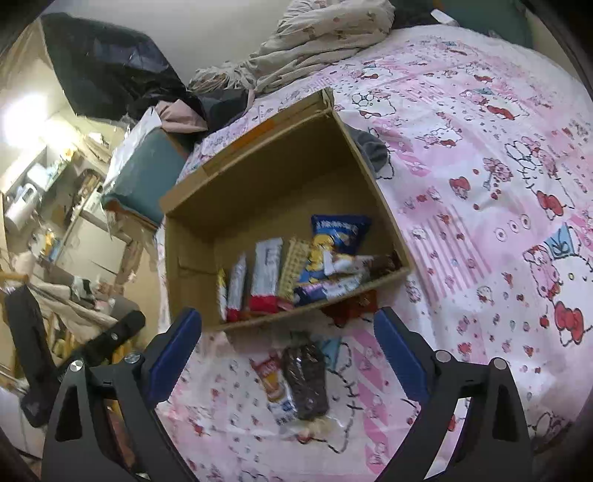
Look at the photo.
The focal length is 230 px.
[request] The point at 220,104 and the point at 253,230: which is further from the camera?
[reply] The point at 220,104 is the more distant one.
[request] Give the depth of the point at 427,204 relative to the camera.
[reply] The camera is 0.244 m from the point at 427,204.
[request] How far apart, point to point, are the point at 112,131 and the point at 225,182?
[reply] I get 3.491 m.
